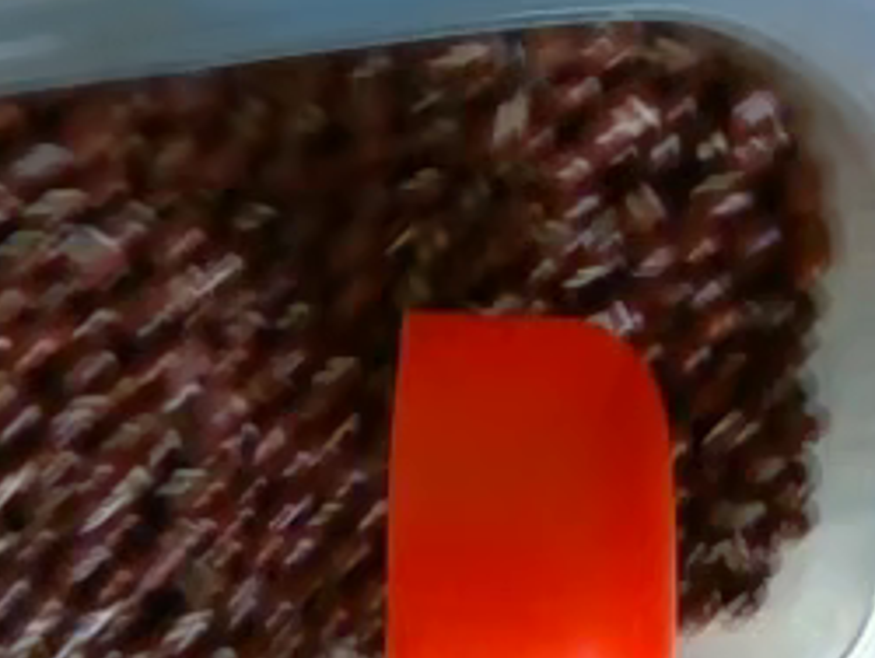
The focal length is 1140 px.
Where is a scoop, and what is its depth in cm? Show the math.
Location: (530, 470)
Opposite edges: (389, 590), (672, 605)
Size in the image = √((672 - 389)² + (605 - 590)²) = 283 px
Physical size ≈ 2.9 cm
Depth = focal length × physical size / size in the image = 1140 × 2.9 / 283 = 11.7 cm
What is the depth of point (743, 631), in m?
0.167
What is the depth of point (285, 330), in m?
0.153
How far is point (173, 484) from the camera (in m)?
0.159
